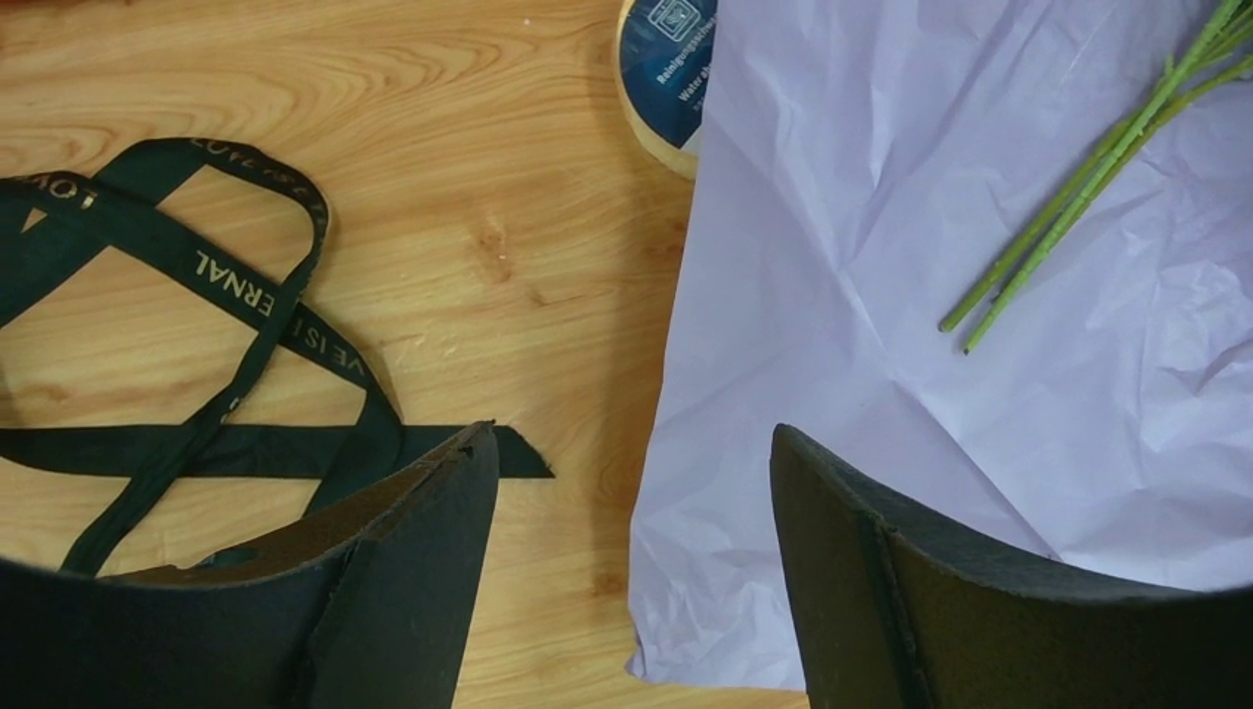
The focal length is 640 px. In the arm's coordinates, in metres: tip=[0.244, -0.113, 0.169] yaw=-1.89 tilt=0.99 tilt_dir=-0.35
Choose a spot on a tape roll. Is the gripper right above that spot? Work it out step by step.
Tape roll: at (664, 48)
Where the gripper would land: (613, 428)
Offset right in the image ≈ 0.018 m
Offset up in the image ≈ 0.167 m
Image right, in the arm's axes = (cos(yaw), sin(yaw)) = (cos(-1.89), sin(-1.89)) = (-0.314, -0.949)
Image up, in the arm's axes = (-sin(yaw), cos(yaw)) = (0.949, -0.314)
Move = offset right * image right + offset up * image up = 0.018 * (-0.314, -0.949) + 0.167 * (0.949, -0.314) = (0.153, -0.070) m
Goal = tip + move = (0.244, -0.113) + (0.153, -0.070) = (0.397, -0.183) m
Distance to move = sqrt(0.153^2 + (-0.070)^2) = 0.168 m
Lined up (within 0.02 m)? 0.168 >= 0.02, so no
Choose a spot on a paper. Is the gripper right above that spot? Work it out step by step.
Paper: at (906, 114)
Where the gripper would land: (613, 428)
Offset right in the image ≈ 0.139 m
Offset up in the image ≈ 0.153 m
Image right, in the arm's axes = (cos(yaw), sin(yaw)) = (cos(-1.89), sin(-1.89)) = (-0.314, -0.949)
Image up, in the arm's axes = (-sin(yaw), cos(yaw)) = (0.949, -0.314)
Move = offset right * image right + offset up * image up = 0.139 * (-0.314, -0.949) + 0.153 * (0.949, -0.314) = (0.102, -0.180) m
Goal = tip + move = (0.244, -0.113) + (0.102, -0.180) = (0.346, -0.293) m
Distance to move = sqrt(0.102^2 + (-0.180)^2) = 0.207 m
Lined up (within 0.02 m)? 0.207 >= 0.02, so no
